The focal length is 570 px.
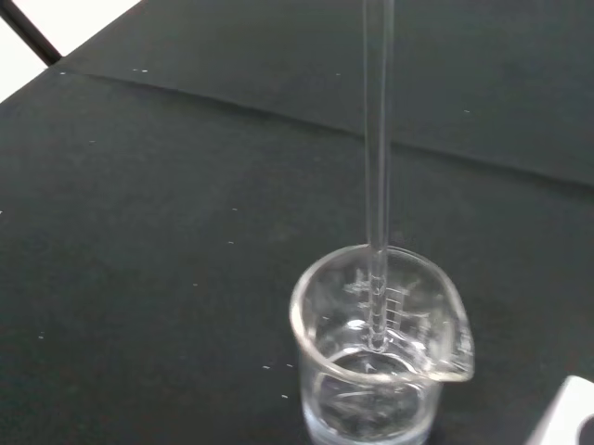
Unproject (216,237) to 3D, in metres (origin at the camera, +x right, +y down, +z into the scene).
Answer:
(-0.057, 0.010, 0.388)

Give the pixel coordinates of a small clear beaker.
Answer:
(376, 350)

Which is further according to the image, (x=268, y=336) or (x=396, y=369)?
(x=268, y=336)

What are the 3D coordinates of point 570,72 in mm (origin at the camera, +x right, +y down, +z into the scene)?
(237, -132, 501)

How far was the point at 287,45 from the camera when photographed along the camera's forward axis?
55.7 cm

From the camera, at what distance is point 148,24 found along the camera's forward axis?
60.1cm

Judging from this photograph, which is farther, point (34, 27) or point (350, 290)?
point (34, 27)

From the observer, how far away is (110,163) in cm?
44.7

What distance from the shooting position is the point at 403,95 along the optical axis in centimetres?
49.1

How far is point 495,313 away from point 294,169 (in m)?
0.180

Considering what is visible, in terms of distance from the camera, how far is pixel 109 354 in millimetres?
330

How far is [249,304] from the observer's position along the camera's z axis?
0.348m

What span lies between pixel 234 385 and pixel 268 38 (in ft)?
1.231

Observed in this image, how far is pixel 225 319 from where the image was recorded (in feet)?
1.121

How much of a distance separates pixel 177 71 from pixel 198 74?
2.1 centimetres

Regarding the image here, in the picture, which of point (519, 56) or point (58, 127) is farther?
point (519, 56)

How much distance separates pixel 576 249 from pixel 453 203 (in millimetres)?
83

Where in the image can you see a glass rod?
(376, 167)

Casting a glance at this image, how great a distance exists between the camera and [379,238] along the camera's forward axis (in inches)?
14.85
